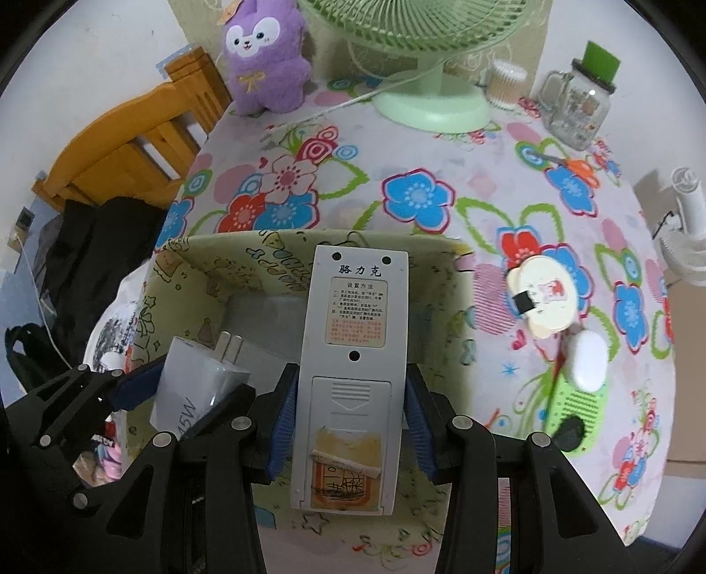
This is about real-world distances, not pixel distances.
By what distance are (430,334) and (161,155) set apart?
27.59 inches

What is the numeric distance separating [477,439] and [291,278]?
0.483ft

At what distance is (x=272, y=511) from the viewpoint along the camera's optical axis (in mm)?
102

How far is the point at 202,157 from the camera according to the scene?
326 mm

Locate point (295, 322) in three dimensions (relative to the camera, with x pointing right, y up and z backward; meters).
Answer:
(-0.045, -0.017, -0.219)

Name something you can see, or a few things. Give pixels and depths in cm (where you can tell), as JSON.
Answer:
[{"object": "white earbud case", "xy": [584, 360]}, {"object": "floral tablecloth", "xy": [419, 194], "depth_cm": 25.4}, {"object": "box", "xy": [185, 264], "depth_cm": 16.9}, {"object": "charger", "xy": [193, 379], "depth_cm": 11.6}, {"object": "grey-white remote control", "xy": [353, 353], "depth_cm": 10.9}]

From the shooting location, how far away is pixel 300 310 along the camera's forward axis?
0.221 m

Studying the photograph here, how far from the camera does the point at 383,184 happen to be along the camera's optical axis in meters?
0.262

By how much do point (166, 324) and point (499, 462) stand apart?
0.657ft

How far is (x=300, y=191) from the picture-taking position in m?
0.272

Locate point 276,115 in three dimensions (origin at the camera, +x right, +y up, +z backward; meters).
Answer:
(-0.113, 0.286, -0.334)

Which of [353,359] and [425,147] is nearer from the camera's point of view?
[353,359]

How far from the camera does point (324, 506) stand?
0.088 m

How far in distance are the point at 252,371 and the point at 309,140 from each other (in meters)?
0.287

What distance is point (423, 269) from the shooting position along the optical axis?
0.148 meters

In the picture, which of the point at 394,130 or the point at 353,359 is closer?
the point at 353,359

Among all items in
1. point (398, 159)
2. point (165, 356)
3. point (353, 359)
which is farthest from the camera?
point (398, 159)

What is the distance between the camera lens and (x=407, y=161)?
10.63 inches
